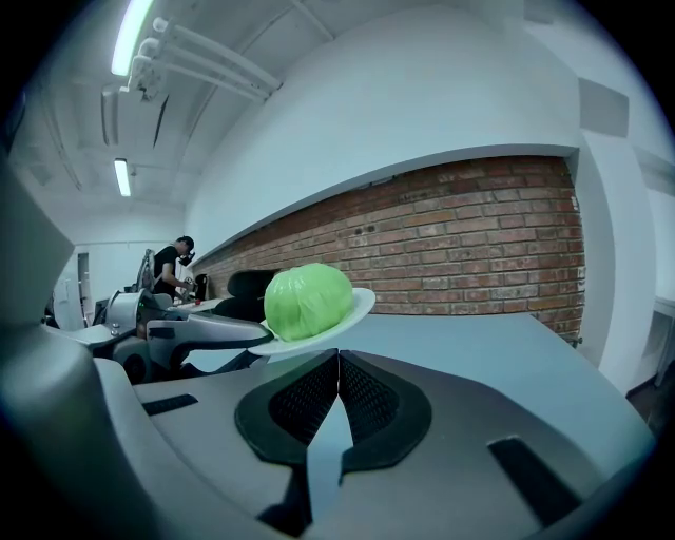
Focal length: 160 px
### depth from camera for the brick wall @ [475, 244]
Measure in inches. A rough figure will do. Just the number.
21

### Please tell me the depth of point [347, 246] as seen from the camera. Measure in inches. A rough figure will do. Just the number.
34

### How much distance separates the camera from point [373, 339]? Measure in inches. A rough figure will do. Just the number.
21

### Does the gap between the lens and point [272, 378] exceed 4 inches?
No.

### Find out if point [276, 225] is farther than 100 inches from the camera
No.

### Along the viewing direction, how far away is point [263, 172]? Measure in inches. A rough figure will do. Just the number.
41

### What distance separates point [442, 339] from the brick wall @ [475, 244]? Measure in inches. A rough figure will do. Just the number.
16

